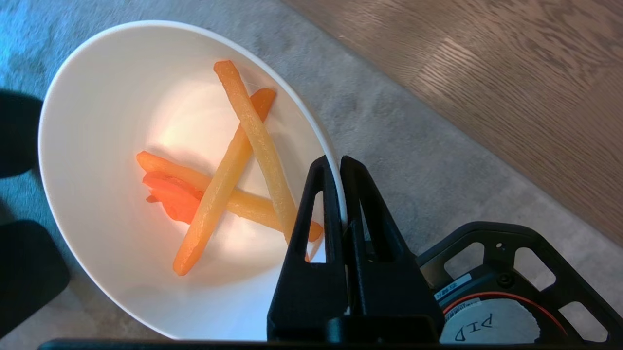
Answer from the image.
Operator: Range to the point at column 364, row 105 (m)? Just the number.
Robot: 0.751
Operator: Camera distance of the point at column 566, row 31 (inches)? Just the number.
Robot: 26.2
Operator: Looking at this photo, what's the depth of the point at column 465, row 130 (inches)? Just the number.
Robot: 28.7
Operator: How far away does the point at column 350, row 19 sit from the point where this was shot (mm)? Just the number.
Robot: 717
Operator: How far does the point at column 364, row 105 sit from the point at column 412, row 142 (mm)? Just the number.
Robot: 145
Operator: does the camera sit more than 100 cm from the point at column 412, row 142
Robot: Nope
